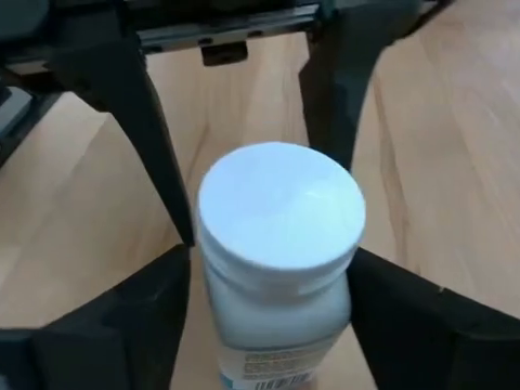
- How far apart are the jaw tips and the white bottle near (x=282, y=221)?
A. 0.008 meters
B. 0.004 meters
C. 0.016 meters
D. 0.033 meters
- D
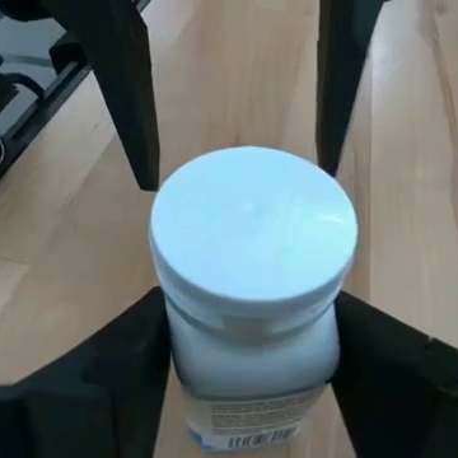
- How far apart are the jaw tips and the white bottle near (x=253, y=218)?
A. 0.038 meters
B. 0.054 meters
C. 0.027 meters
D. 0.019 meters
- A
